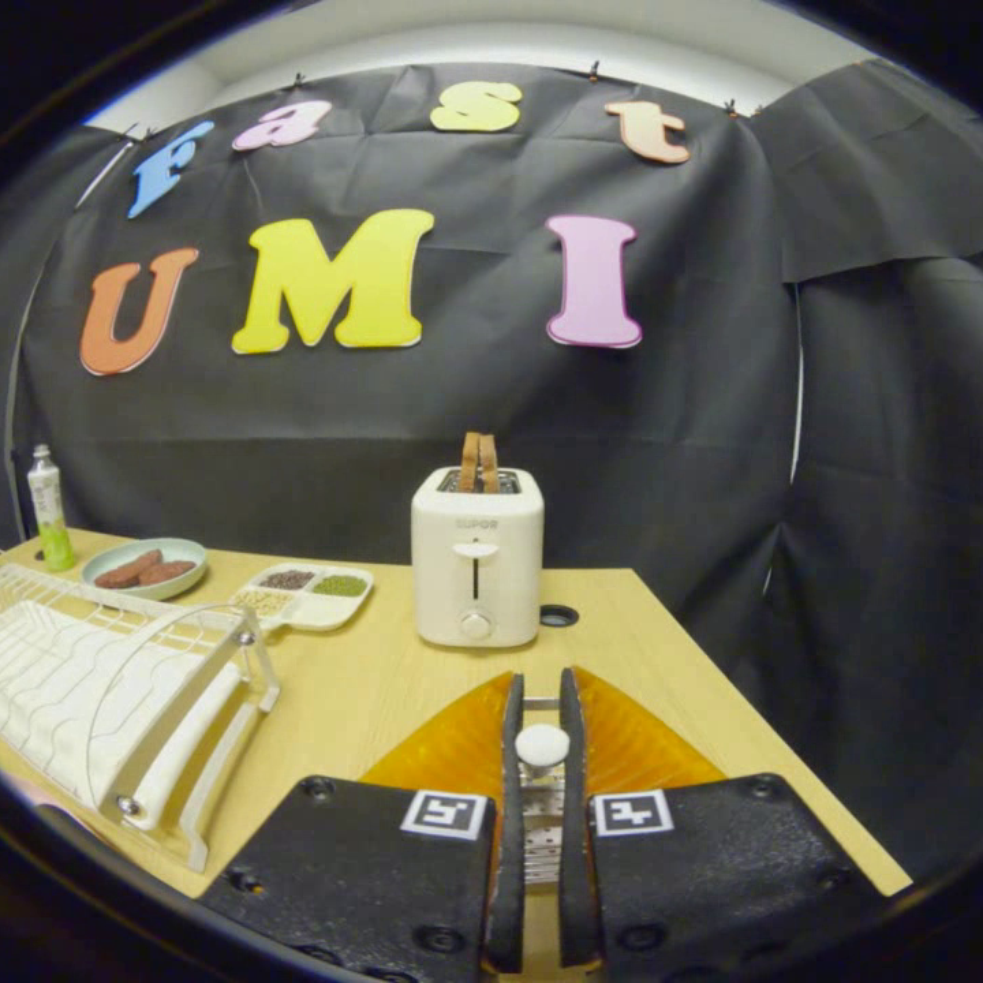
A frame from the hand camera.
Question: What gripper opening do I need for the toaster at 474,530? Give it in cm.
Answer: My estimate is 11.2 centimetres.

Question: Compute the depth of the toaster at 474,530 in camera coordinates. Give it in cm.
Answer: About 36.2 centimetres from the camera.

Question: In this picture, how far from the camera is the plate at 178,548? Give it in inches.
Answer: 20.1 inches, roughly.

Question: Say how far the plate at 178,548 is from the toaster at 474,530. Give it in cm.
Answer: Around 54.9 centimetres, point to point.

